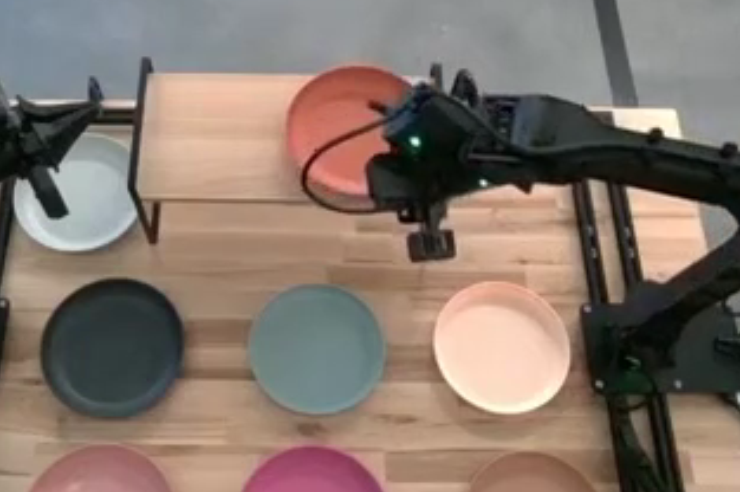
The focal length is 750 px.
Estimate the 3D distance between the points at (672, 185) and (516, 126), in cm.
14.4
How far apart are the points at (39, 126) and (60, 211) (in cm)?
9.0
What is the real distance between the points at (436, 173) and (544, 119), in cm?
13.7
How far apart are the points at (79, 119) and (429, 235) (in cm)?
39.1
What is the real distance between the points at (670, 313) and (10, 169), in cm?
74.9
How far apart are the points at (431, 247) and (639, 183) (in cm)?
22.0
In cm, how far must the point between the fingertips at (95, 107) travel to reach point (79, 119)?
2.7
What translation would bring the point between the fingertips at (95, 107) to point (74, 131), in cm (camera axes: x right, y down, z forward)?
-2.0, 2.7, -1.2
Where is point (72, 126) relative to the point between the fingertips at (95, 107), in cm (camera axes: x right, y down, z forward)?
-2.0, 2.3, -2.0
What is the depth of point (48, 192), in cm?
72.3
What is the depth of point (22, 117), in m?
0.780
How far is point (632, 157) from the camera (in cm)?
65.9
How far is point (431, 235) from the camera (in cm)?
81.6
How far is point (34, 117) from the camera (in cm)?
77.6
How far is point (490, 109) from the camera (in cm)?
70.8
